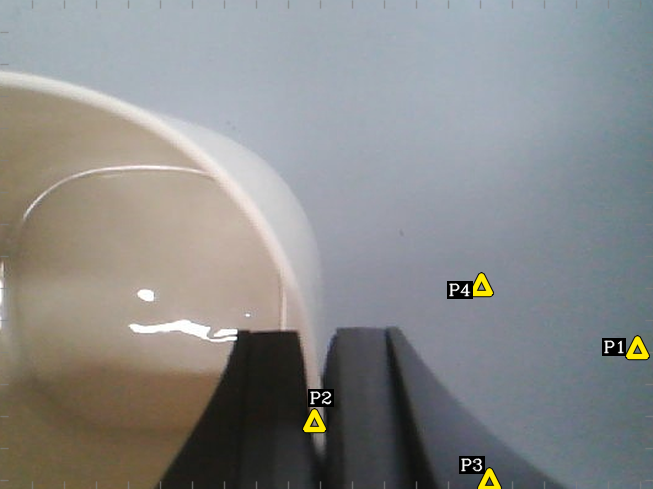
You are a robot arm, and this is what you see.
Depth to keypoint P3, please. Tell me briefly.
That's 0.069m.
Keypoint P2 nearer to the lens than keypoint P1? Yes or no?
yes
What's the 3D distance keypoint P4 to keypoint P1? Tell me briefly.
I'd say 0.627m.
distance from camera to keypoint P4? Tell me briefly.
It's 1.147m away.
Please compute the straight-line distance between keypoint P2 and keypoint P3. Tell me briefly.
0.026m
